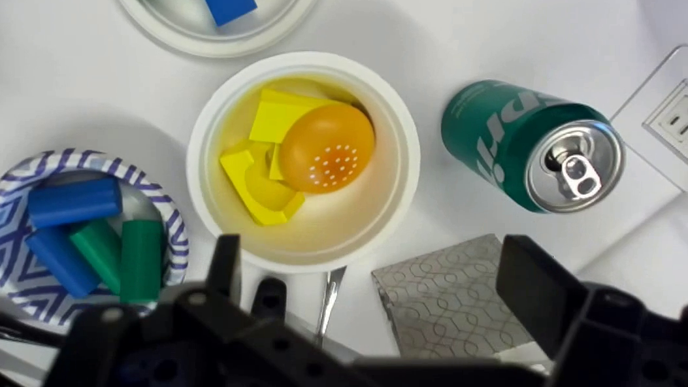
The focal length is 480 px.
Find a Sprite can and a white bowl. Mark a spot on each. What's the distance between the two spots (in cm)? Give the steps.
Sprite can: pixel (516, 138), depth ≈ 26.0 cm
White bowl: pixel (303, 258), depth ≈ 33.7 cm
Offset across the image ≈ 13.4 cm
Depth offset = 33.7 - 26.0 = 7.7 cm
Distance = sqrt(offset across the image^2 + depth offset^2) = sqrt(13.4^2 + 7.7^2) = 15.5 cm
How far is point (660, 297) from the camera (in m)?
0.426
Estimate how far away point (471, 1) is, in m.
0.334
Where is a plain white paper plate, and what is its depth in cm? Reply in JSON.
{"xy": [213, 45], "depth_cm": 32.5}
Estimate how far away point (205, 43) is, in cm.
32.5
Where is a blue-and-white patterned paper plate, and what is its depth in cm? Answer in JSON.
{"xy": [0, 197], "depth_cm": 32.8}
